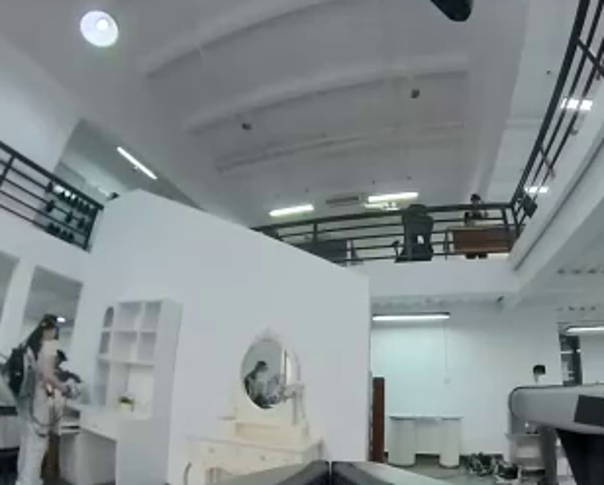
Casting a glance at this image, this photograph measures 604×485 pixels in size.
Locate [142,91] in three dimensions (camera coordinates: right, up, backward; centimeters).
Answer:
(-279.7, 277.2, -492.0)

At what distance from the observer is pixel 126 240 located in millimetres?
3581

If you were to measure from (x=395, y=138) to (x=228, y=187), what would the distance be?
386.1 cm

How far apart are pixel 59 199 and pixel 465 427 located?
7234 millimetres

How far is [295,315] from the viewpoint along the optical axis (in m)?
2.374

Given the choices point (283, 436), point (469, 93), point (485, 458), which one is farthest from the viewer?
point (469, 93)

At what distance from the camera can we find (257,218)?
816.6 centimetres

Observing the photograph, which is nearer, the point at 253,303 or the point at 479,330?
the point at 253,303

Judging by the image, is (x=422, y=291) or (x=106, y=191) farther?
(x=106, y=191)

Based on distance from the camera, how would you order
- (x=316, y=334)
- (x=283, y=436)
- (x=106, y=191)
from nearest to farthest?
(x=283, y=436) < (x=316, y=334) < (x=106, y=191)

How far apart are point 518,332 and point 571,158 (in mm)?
3235

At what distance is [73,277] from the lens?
11.625 ft

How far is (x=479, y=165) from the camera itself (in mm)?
4814

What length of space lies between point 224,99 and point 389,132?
3.123 m

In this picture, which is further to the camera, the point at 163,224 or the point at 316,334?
the point at 163,224

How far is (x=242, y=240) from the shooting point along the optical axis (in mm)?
2900

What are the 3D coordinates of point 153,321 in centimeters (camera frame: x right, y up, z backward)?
(-145.1, -70.8, -265.9)

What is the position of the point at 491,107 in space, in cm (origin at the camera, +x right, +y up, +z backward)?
(263.6, 207.8, -378.8)

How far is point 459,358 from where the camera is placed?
3.875 meters

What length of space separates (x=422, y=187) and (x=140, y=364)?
6677 millimetres

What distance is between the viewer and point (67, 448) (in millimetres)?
1900

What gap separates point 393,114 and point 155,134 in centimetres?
428.9

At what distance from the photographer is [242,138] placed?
6.089 m
